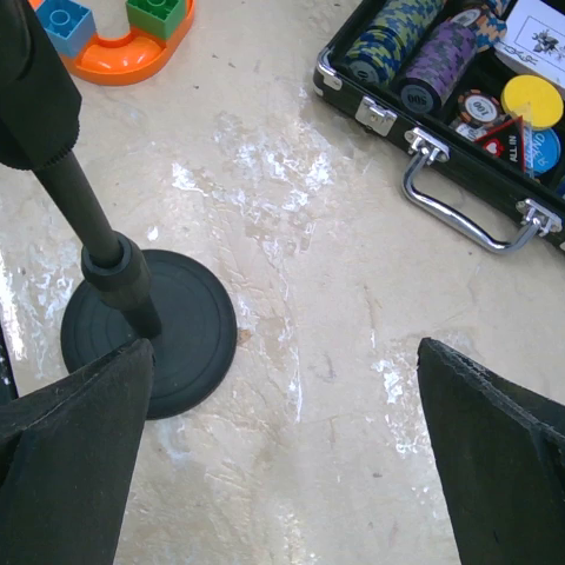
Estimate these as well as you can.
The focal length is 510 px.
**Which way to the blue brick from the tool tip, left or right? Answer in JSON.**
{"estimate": "left"}

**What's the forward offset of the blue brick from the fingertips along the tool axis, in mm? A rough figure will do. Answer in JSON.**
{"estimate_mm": 292}

